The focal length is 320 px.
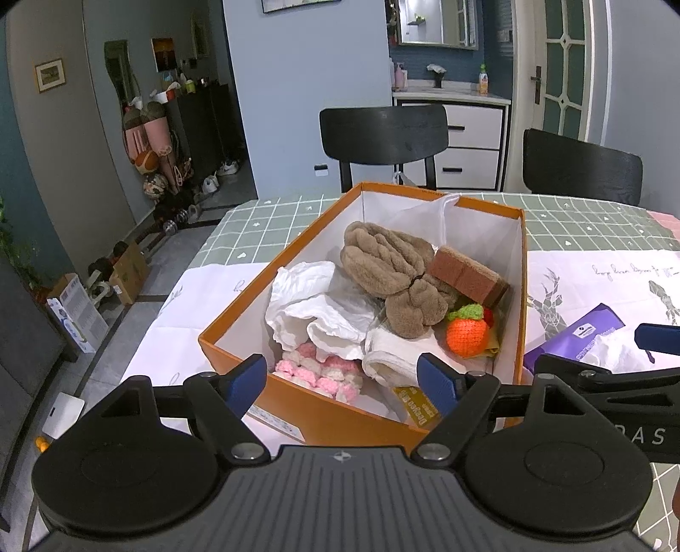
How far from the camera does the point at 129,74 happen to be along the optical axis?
1.683m

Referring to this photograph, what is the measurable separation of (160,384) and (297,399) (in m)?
0.212

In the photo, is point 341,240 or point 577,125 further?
point 577,125

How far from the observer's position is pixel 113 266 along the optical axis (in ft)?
5.040

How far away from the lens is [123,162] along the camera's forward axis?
1.880m

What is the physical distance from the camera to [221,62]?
8.712 feet

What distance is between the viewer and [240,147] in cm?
304.3

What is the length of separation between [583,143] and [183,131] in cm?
272.6

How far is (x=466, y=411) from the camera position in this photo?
7.6 centimetres

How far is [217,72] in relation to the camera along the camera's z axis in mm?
2726

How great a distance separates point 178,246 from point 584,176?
2186mm

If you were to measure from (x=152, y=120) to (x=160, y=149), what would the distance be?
10.75 inches

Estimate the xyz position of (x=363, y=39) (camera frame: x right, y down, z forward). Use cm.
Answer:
(11.0, -130.9, 131.9)

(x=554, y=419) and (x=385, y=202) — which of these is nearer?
(x=554, y=419)

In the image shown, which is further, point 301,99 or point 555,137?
point 301,99

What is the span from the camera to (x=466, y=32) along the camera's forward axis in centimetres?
157.1

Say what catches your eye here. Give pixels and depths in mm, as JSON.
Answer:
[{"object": "brown sponge block", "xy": [468, 274], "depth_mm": 276}, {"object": "orange knitted fruit", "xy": [468, 333], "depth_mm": 262}, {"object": "brown plush towel", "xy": [391, 272], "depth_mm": 281}, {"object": "purple tissue box", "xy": [587, 340], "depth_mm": 204}, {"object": "orange box", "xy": [323, 414], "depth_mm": 184}]

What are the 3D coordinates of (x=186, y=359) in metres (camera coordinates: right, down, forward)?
(-0.178, 0.086, 0.325)
